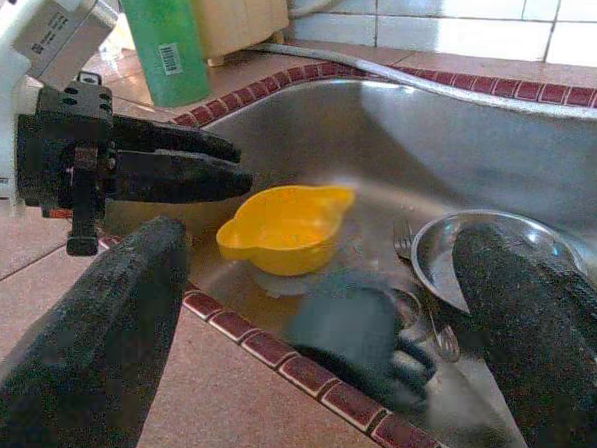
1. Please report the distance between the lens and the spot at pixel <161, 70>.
approx. 36.5 cm
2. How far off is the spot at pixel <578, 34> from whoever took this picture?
approx. 36.3 cm
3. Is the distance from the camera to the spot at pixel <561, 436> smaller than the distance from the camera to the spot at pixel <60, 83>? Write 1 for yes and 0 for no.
1
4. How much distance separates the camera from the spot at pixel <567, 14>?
approx. 36.1 cm
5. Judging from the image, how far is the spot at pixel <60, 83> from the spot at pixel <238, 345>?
approx. 12.1 cm
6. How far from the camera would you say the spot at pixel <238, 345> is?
approx. 16.3 cm
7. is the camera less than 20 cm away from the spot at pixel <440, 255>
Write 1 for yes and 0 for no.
0
